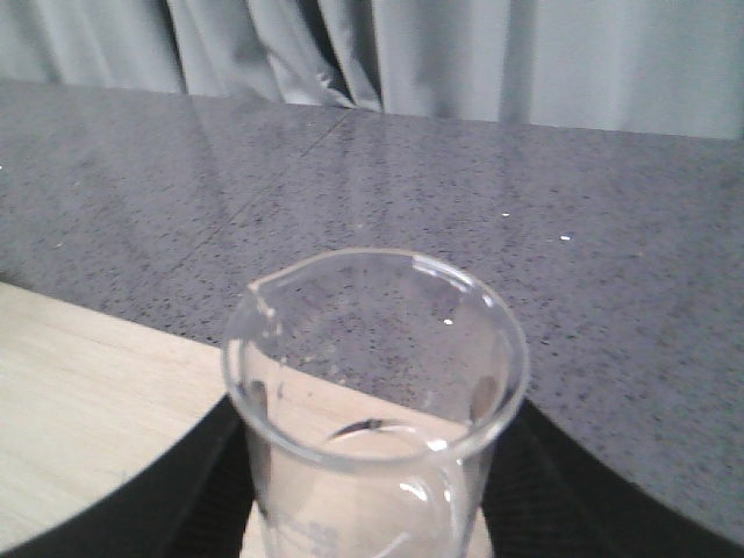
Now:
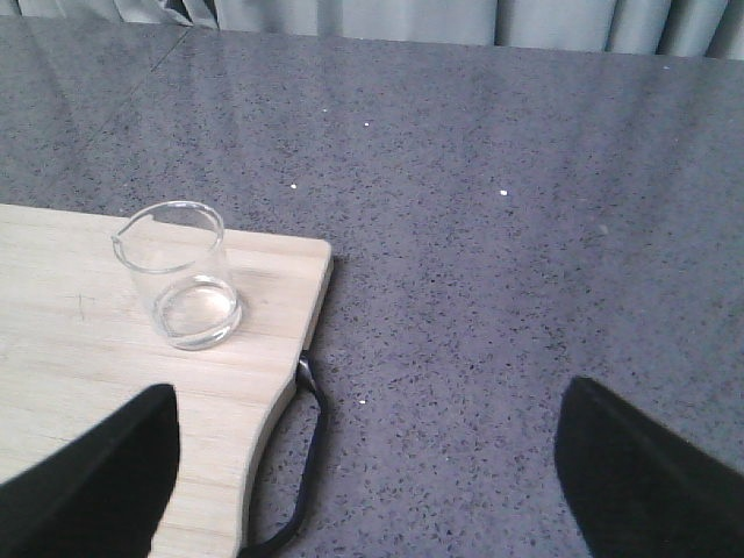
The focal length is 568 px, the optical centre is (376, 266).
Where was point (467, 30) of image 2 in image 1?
[707, 121]
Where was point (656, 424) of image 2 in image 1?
on the gripper
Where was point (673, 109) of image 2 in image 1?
out of view
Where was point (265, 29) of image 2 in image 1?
[435, 113]
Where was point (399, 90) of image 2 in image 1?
[611, 193]
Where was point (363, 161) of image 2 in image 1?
[561, 292]
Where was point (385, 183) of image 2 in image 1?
[598, 333]
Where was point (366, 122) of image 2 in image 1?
[565, 235]
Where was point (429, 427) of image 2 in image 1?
out of view
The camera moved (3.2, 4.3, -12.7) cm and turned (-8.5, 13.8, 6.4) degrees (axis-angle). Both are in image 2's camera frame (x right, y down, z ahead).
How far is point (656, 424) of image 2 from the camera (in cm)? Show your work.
Same point in image 1: it moves with the camera, so can't triangulate
Depth by eye: about 9.4 cm
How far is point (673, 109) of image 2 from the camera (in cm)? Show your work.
Same point in image 1: out of view, so can't triangulate
Depth by eye: about 49.6 cm
